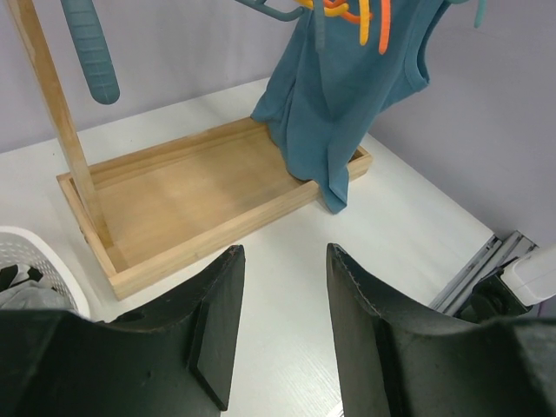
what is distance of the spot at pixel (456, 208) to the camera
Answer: 0.773m
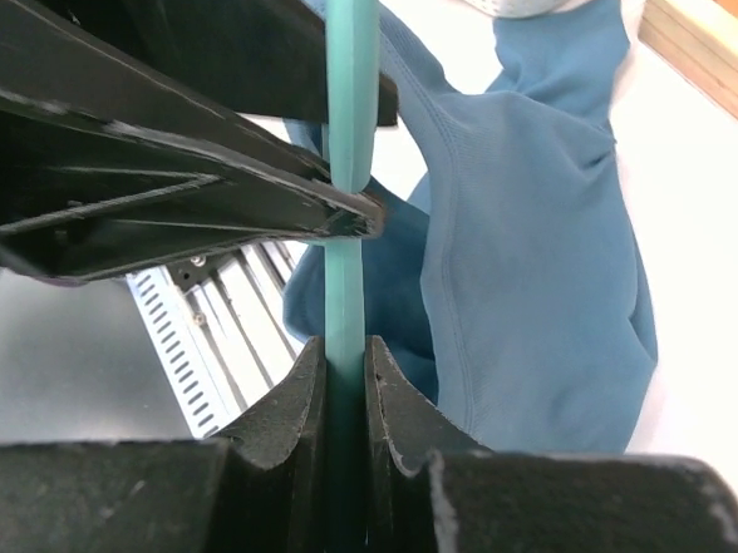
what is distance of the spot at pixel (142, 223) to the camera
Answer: 0.114m
